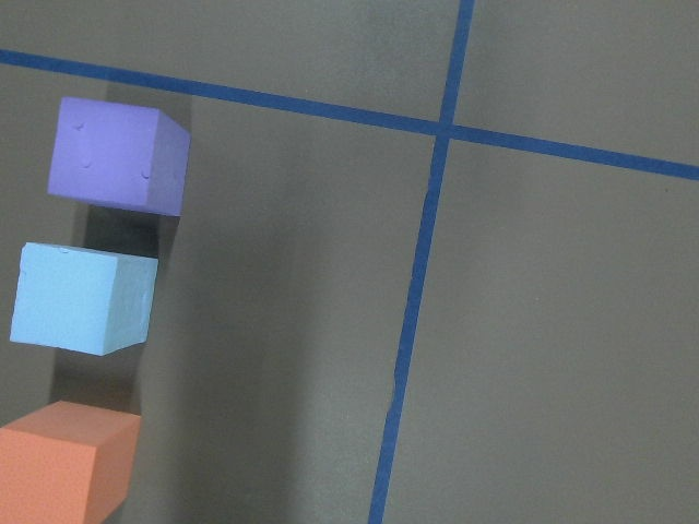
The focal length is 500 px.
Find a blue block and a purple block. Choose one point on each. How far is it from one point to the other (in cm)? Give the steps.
Blue block: pixel (83, 300), depth ≈ 29.5 cm
Purple block: pixel (120, 153), depth ≈ 30.5 cm
Gap across the image ≈ 9.0 cm
Depth gap = 30.5 - 29.5 = 1.0 cm
Distance = √(gap across the image² + depth gap²) = √(9.0² + 1.0²) = 9.1 cm
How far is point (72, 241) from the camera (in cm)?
36.5
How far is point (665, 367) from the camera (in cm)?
36.1
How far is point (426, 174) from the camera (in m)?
0.364
